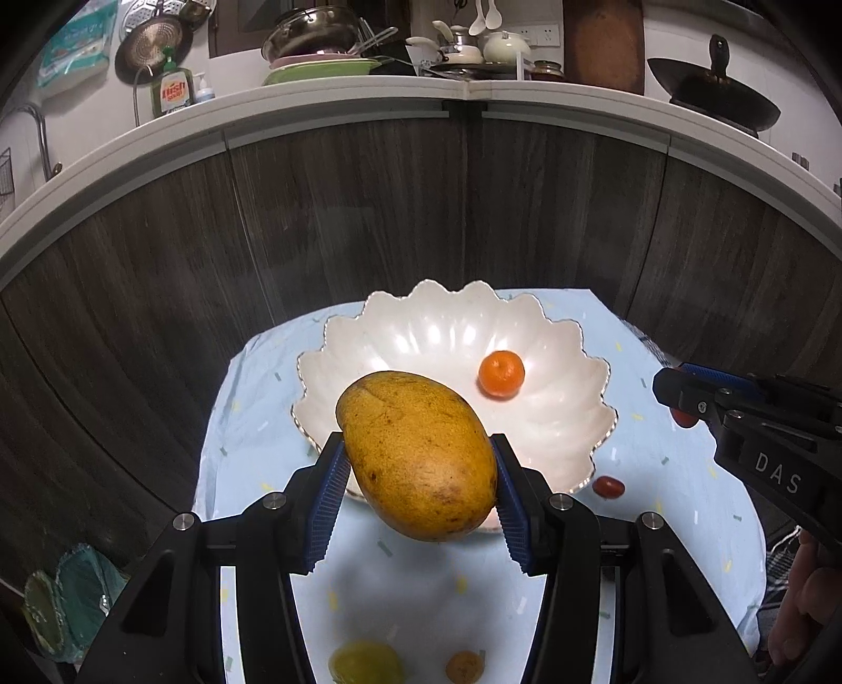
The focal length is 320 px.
1. quick one: x, y, z of the mango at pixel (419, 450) from the camera in cm? axes x right, y up, z forward.
(0.1, -2.7, 9.1)
